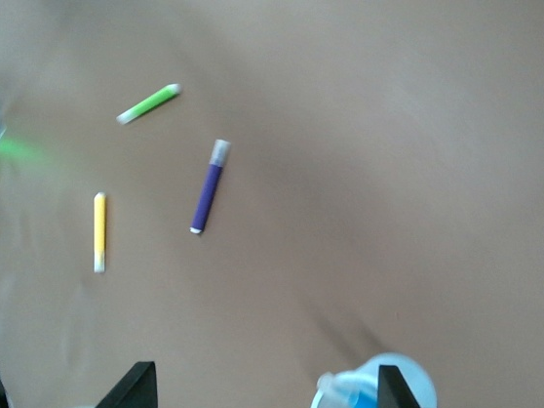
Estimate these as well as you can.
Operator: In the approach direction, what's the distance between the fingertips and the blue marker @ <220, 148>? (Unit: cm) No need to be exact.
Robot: 37 centimetres
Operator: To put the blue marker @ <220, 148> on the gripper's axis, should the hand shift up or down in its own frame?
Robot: up
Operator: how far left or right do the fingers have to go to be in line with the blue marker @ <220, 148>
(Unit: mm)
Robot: left by 87 millimetres
